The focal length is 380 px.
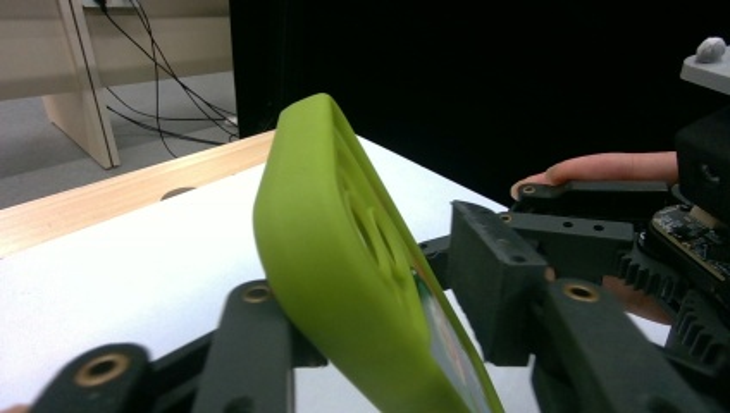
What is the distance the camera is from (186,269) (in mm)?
291

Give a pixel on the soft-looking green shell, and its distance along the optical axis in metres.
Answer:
(345,277), 0.056 metres

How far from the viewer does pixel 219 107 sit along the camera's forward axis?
2.015 meters

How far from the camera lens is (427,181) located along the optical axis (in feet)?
1.507

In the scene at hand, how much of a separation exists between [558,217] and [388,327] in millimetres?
112

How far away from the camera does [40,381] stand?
20.9 cm

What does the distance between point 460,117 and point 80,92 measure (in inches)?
51.56

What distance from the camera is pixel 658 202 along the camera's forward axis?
136mm

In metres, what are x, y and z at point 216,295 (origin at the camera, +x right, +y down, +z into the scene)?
(-0.109, 0.065, 0.275)

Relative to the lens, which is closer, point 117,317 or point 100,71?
point 117,317

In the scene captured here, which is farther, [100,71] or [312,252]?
[100,71]

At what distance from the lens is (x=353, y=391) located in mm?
233

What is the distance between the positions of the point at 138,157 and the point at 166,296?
5.108 feet

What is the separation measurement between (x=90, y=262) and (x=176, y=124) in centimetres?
177.5

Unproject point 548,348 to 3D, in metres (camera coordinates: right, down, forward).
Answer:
(0.035, 0.027, 0.071)

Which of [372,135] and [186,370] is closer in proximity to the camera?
[186,370]

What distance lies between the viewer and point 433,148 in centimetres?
113.1

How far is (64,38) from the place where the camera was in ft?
3.930
